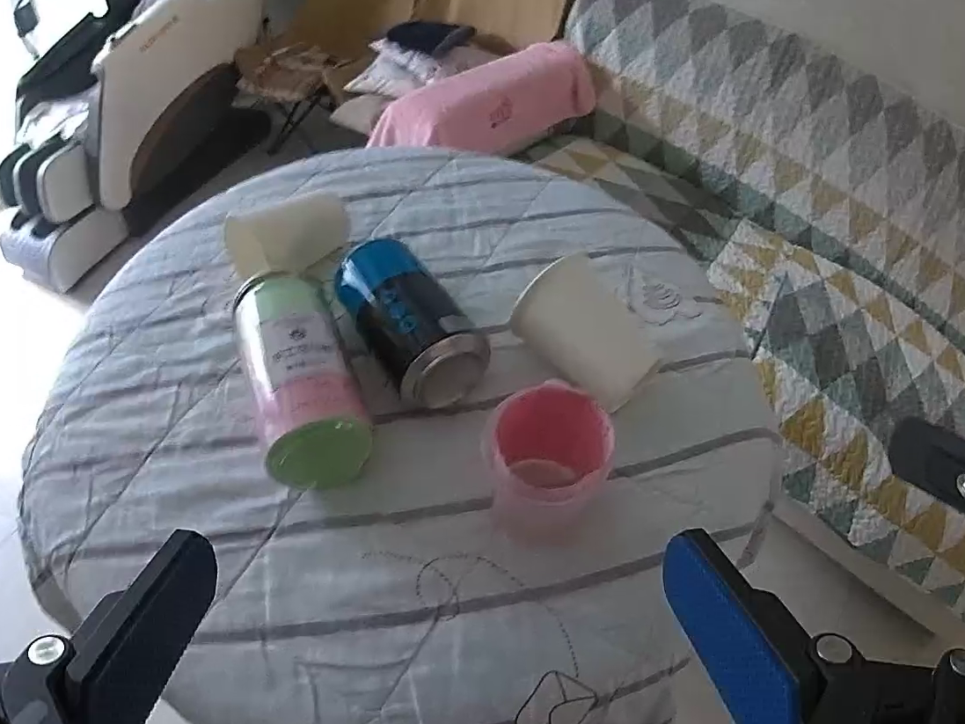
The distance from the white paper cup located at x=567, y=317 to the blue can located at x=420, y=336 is 9.3 centimetres.
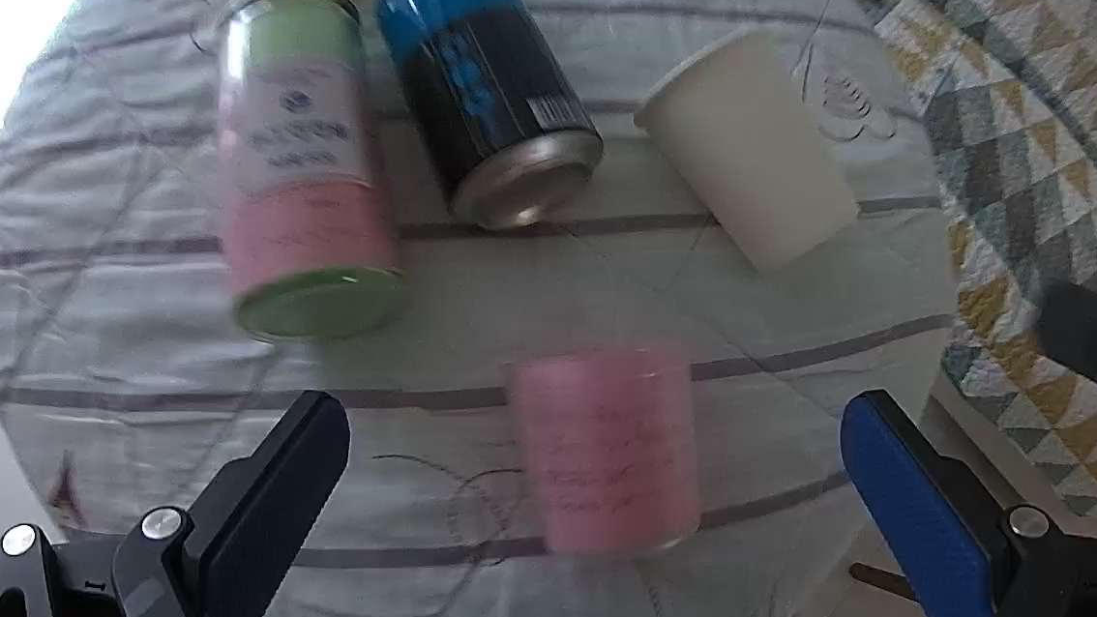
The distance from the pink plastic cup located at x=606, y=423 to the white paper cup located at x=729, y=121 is 12.6 centimetres.
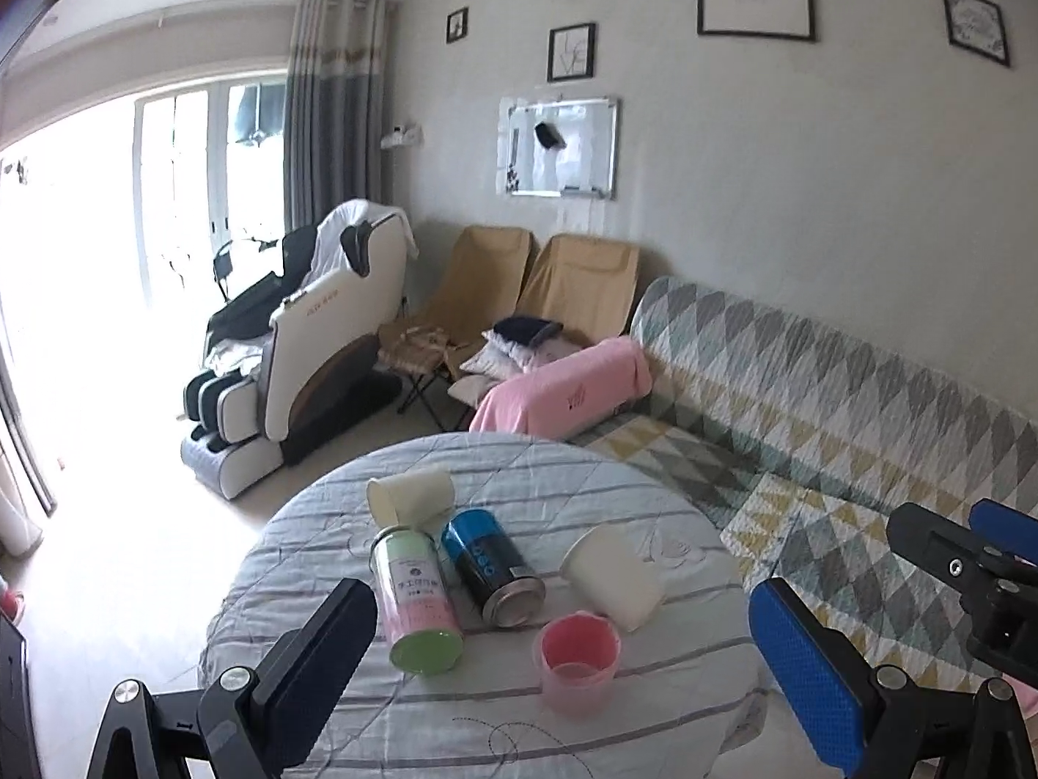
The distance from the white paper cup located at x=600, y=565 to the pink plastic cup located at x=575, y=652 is 8.5 centimetres.
